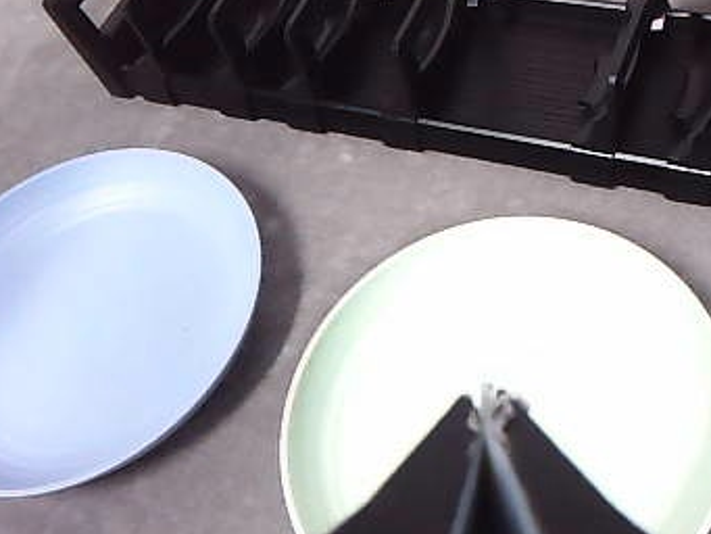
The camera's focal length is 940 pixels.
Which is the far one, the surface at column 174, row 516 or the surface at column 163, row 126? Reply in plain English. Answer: Of the surface at column 174, row 516 and the surface at column 163, row 126, the more distant from the viewpoint is the surface at column 163, row 126.
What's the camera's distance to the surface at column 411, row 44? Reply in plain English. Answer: The camera sees the surface at column 411, row 44 at a depth of 49.2 cm.
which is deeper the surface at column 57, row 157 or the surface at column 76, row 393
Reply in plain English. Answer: In terms of distance to the camera, between the surface at column 57, row 157 and the surface at column 76, row 393 the larger belongs to the surface at column 57, row 157.
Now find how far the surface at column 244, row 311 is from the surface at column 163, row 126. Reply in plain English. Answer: The Euclidean distance from the surface at column 163, row 126 to the surface at column 244, row 311 measures 16.4 cm.
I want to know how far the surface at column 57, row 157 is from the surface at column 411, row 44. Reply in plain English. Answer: A straight line from the surface at column 57, row 157 to the surface at column 411, row 44 would be 24.8 cm long.
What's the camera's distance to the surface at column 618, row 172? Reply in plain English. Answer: The depth of the surface at column 618, row 172 is 47.1 cm.
